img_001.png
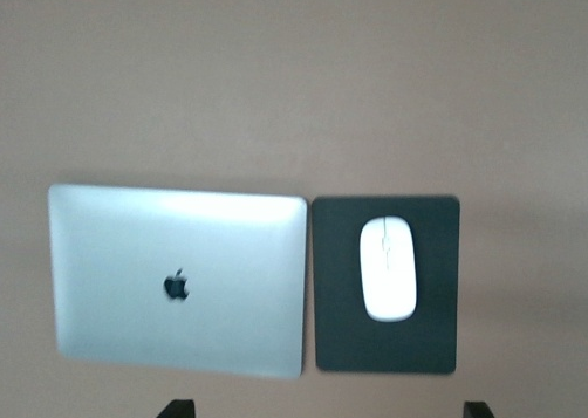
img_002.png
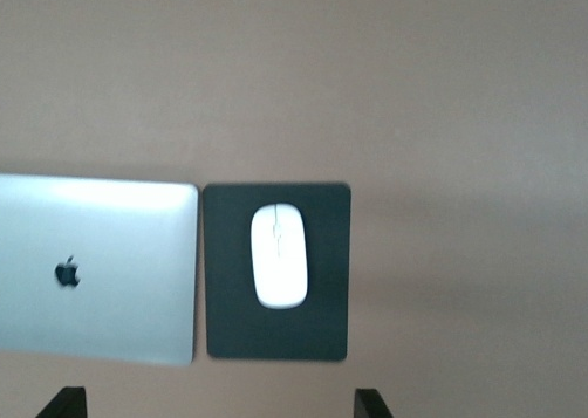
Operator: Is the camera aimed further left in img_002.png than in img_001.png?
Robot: No
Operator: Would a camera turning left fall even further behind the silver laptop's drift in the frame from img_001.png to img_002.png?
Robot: No
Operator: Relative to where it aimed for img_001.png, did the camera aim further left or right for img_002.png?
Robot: Right
